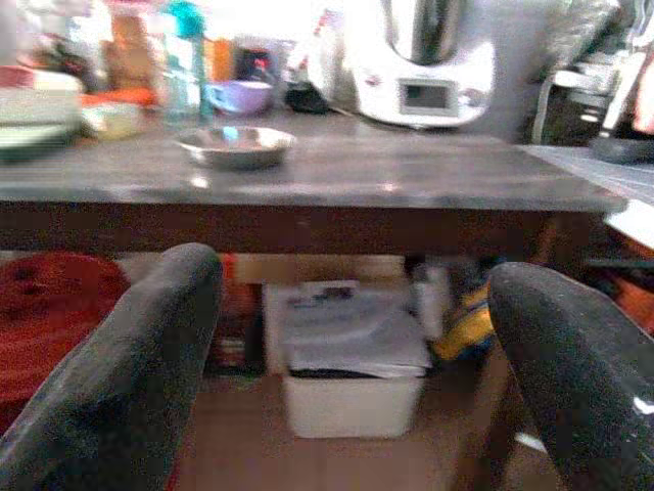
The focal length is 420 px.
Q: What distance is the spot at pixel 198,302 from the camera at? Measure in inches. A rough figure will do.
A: 3 inches
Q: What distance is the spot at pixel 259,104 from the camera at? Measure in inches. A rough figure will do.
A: 35 inches
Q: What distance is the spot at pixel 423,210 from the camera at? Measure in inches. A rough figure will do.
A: 19 inches
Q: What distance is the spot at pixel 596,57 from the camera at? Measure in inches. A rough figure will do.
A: 34 inches
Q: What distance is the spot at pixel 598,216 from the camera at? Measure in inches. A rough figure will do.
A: 20 inches
